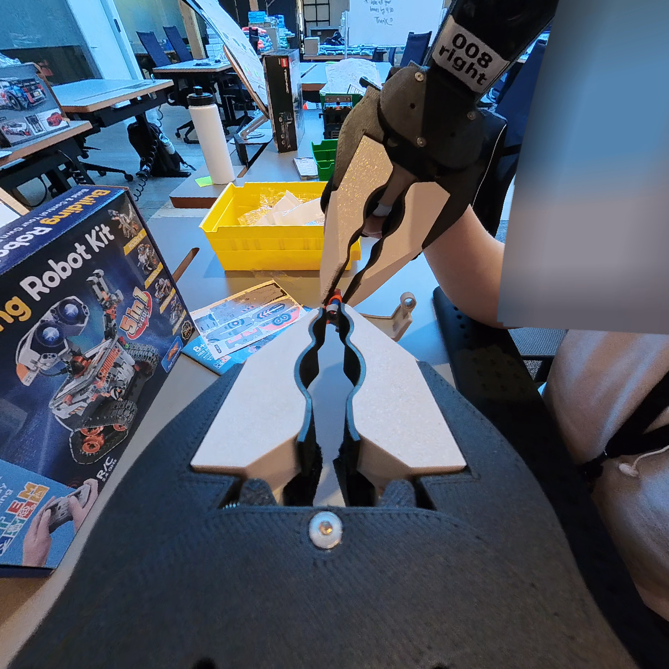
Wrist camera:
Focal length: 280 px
### Please identify which of the grey tabletop seen at column 202, row 260 and point column 186, row 23 is nearest the camera.
The grey tabletop seen at column 202, row 260 is closest.

### What is the true 3D distance from the whiteboard seen at column 391, row 18 to the grey tabletop seen at column 202, row 260?
It comes to 3.64 m.

### Measured from the camera, is point column 62, row 39 farther than the whiteboard seen at column 391, row 18? (yes/no)
Yes

### depth of point column 623, row 395
Approximately 0.27 m.

### From the camera, how far is point column 594, row 527?
0.26 m from the camera.

### Q: distance between point column 23, row 156 and point column 260, row 276?
Roughly 1.85 m in a straight line.

### Looking at this photo, what's the depth of point column 23, row 156?
1.43 m from the camera.

